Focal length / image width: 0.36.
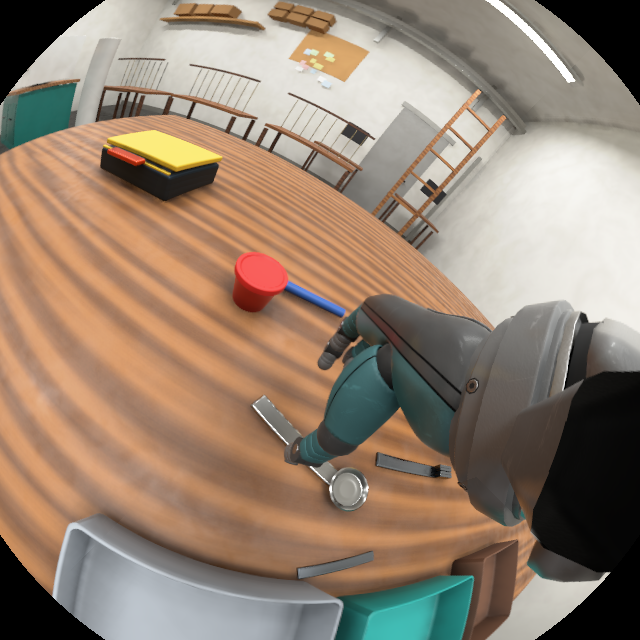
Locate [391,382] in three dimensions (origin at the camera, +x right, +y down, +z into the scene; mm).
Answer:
(27, 24, 83)

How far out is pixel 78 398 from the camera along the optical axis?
4.64 inches

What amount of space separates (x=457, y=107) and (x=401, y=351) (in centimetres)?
511.1

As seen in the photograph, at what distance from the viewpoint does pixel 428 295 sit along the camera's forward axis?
73.5 centimetres

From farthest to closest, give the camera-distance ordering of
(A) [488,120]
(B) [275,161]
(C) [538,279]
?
(A) [488,120] > (C) [538,279] > (B) [275,161]

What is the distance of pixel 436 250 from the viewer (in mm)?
3440

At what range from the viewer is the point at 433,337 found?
6.7 cm

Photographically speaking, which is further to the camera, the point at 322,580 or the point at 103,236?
the point at 103,236

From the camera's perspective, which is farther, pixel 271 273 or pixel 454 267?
pixel 454 267

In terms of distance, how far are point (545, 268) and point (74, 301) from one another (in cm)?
270.7

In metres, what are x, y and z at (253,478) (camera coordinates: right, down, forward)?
(-0.062, 0.147, 0.174)

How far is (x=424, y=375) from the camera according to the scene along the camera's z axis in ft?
0.204

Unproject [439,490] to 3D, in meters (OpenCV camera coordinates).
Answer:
(0.190, 0.271, 0.264)

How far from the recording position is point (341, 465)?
22.7 centimetres

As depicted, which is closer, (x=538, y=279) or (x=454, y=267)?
(x=538, y=279)

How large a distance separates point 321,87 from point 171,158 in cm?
459.0

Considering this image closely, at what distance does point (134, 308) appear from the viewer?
201 mm

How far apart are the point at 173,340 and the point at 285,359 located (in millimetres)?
134

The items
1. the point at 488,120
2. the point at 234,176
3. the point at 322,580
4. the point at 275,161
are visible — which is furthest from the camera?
the point at 488,120

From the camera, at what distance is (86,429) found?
0.360ft

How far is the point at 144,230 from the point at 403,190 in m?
4.606

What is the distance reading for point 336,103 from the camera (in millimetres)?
2884

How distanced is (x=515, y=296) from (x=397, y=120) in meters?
3.575
